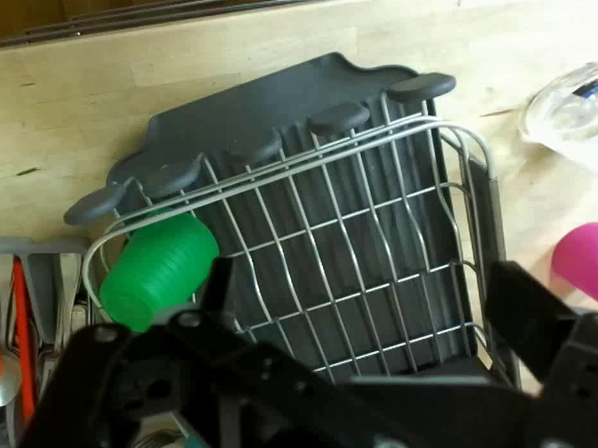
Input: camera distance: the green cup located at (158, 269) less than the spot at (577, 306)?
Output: Yes
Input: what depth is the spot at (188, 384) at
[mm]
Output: It's 115 mm away.
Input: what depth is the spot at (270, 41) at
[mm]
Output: Close to 399 mm.
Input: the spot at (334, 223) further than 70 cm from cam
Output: No
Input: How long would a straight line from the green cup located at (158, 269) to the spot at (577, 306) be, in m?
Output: I'd say 0.504 m.
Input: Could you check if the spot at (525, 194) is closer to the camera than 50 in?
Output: Yes
